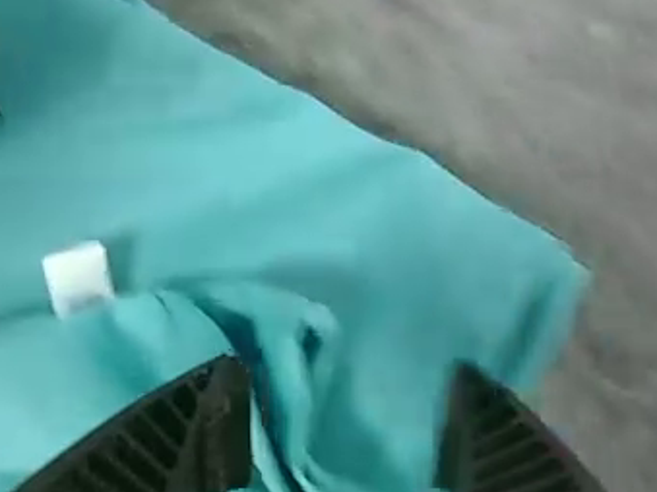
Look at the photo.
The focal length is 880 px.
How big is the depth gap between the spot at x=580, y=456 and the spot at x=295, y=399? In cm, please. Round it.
4cm
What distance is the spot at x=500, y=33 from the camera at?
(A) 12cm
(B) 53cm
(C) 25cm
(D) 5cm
C
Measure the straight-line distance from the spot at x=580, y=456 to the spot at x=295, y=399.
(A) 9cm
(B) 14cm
A
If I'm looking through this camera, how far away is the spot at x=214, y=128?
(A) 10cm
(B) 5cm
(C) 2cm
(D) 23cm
D
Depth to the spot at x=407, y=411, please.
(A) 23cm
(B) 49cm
A
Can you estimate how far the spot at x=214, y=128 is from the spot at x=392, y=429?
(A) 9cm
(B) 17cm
A
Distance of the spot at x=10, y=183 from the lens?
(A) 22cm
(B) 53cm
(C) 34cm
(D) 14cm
A
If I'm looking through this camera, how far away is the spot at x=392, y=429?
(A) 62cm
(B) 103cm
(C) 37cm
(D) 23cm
D
